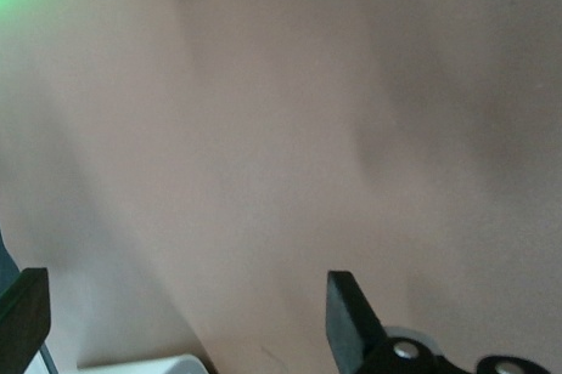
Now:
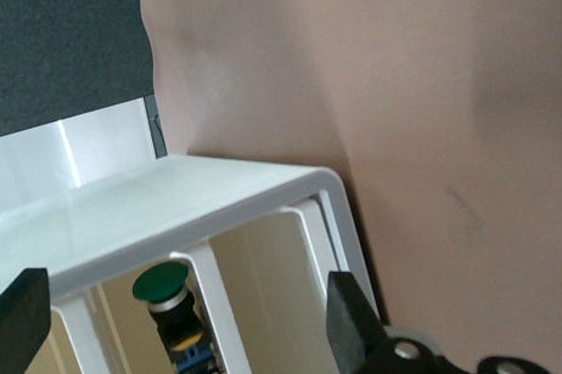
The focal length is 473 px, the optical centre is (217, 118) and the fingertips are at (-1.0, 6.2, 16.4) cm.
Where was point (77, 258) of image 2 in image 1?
out of view
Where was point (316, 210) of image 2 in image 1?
out of view
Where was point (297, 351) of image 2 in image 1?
out of view
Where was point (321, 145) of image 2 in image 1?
[181, 334]
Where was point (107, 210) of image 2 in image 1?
out of view
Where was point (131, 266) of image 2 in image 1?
out of view
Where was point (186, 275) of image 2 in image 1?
out of view
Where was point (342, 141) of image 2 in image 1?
[192, 329]
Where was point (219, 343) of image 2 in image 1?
out of view
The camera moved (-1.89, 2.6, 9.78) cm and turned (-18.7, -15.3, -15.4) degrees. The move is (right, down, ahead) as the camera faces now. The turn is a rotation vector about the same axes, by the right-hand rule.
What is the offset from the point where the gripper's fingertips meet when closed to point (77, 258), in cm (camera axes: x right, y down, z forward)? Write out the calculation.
Same point in image 1: out of view, so can't triangulate
Depth: about 22.7 cm
Right of the camera = (x - centre x) * depth / focal length = (77 - 217) * 22.7 / 473 = -6.7 cm
Down from the camera = (y - centre y) * depth / focal length = (258 - 118) * 22.7 / 473 = 6.7 cm
Offset = (right, down, depth) - fingertips = (-6.7, 6.7, 22.7) - (-1.0, 6.2, 16.4) = (-5.7, 0.5, 6.3) cm
Would the fingertips close on that exact spot? no
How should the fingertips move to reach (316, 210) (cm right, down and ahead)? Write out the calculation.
Same point in image 1: out of view, so can't triangulate
Depth: about 26.3 cm
Right of the camera = (x - centre x) * depth / focal length = (316 - 217) * 26.3 / 473 = 5.5 cm
Down from the camera = (y - centre y) * depth / focal length = (210 - 118) * 26.3 / 473 = 5.1 cm
Offset = (right, down, depth) - fingertips = (5.5, 5.1, 26.3) - (-1.0, 6.2, 16.4) = (6.5, -1.1, 9.9) cm
Would the fingertips close on that exact spot? no
